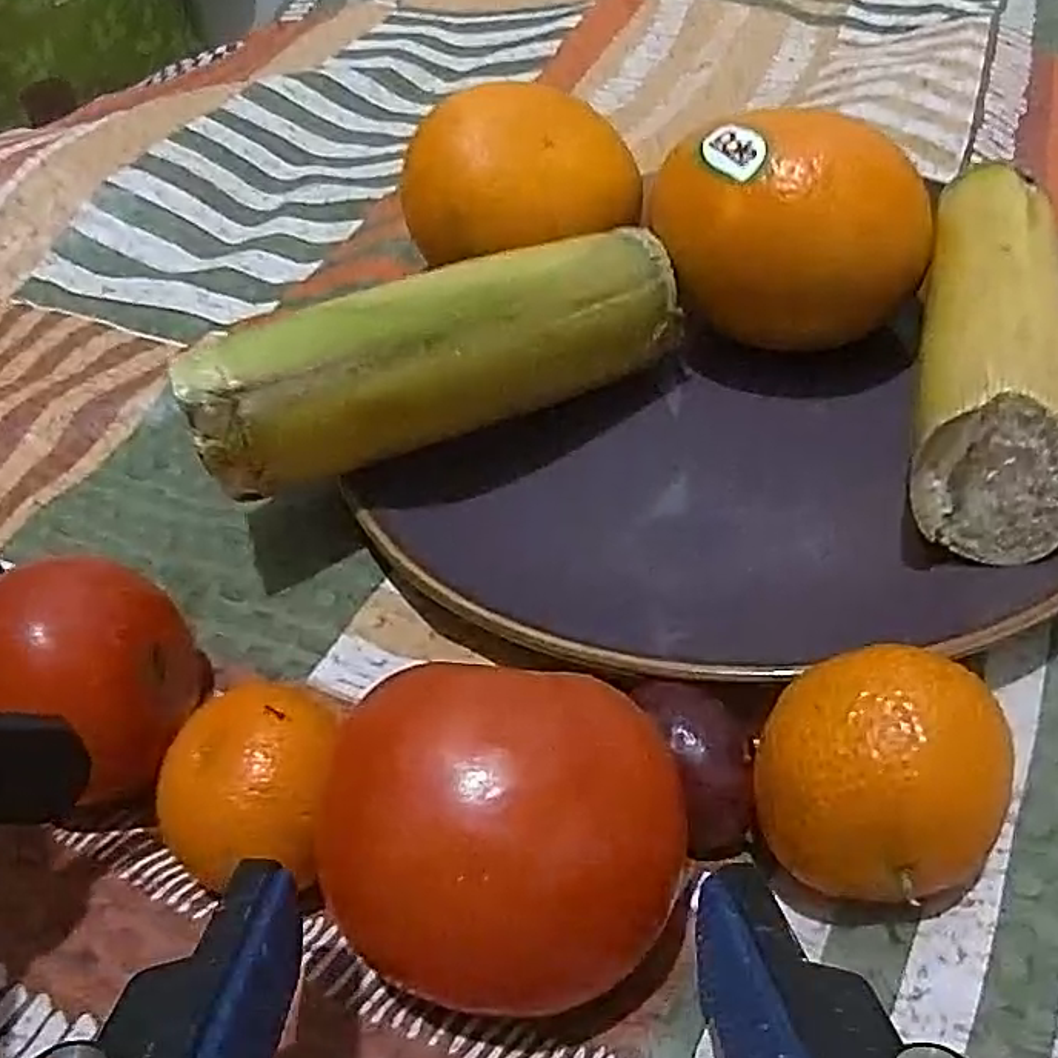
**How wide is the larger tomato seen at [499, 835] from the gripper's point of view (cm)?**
Approx. 4.6 cm

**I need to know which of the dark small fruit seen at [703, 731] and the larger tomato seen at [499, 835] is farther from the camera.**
The dark small fruit

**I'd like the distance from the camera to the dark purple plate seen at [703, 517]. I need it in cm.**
Approx. 18.4 cm

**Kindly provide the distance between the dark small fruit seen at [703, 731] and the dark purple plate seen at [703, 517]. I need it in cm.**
Approx. 6.0 cm

